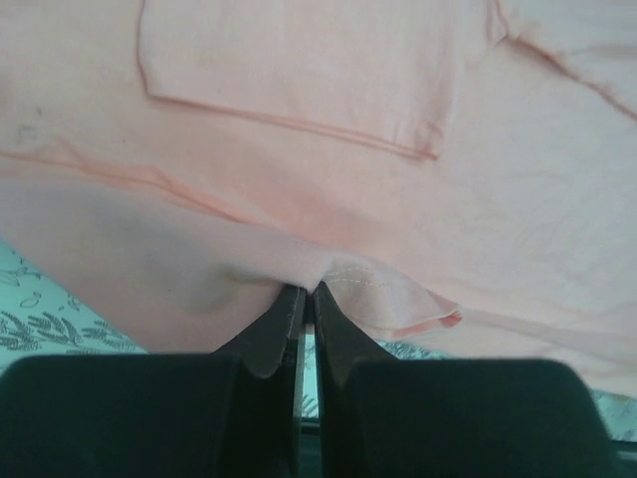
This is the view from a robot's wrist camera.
Please report the distance between the lens and the surface at (439, 179). In meters, please.
0.266m.
How long would a straight line from the surface at (523, 356) to the surface at (403, 212) be, in meters?
0.190m.
The surface at (437, 205) and the surface at (429, 308): which of them is farther from the lens?
The surface at (437, 205).
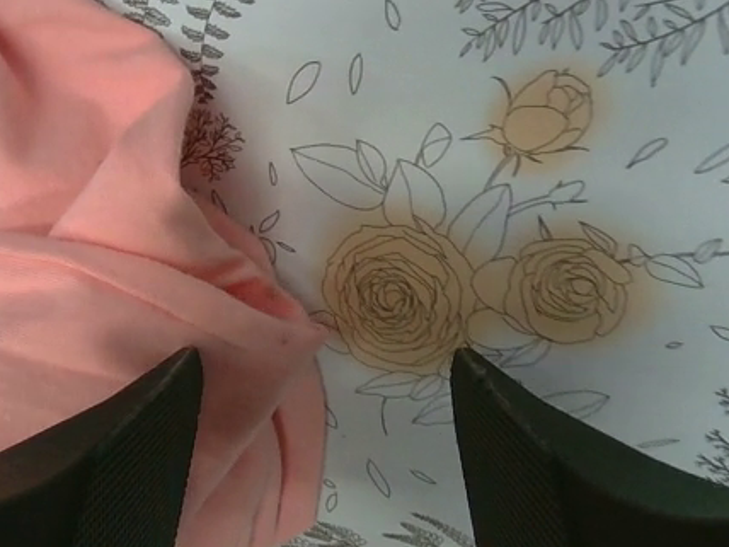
Please report the distance between the lens and the surface at (249, 329). In meters, please.
0.152m.
How long would a straight line from the surface at (252, 142) to the surface at (118, 283) be, in meters?
0.050m.
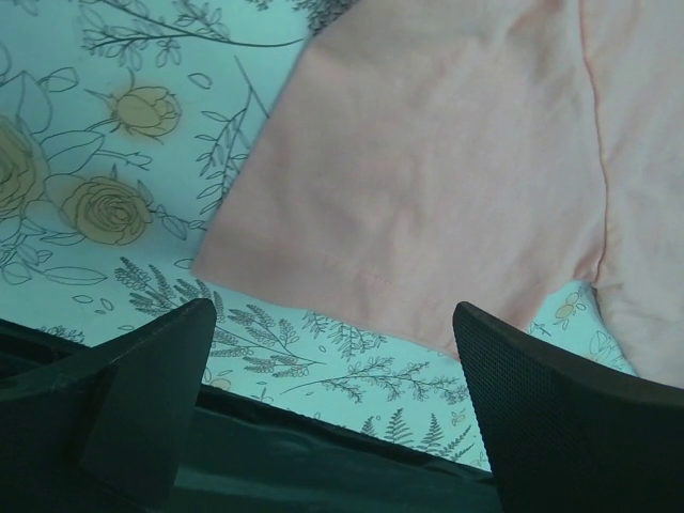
Please report the distance between the lens and the surface at (275, 79). In meters, please.
0.141m.
How long would a straight line from the surface at (404, 175) to the surface at (200, 220) be, in meters?
0.084m.
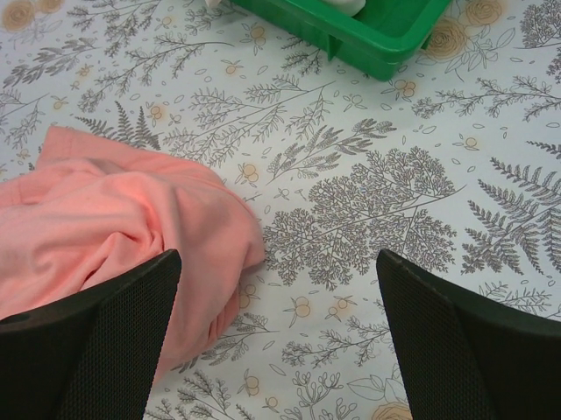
Please report the distance between the lens and the surface at (309, 196). In meters, please.
0.274m.
How long would a straight line from the surface at (72, 265) to the surface at (43, 265) be, in meters?
0.017m.
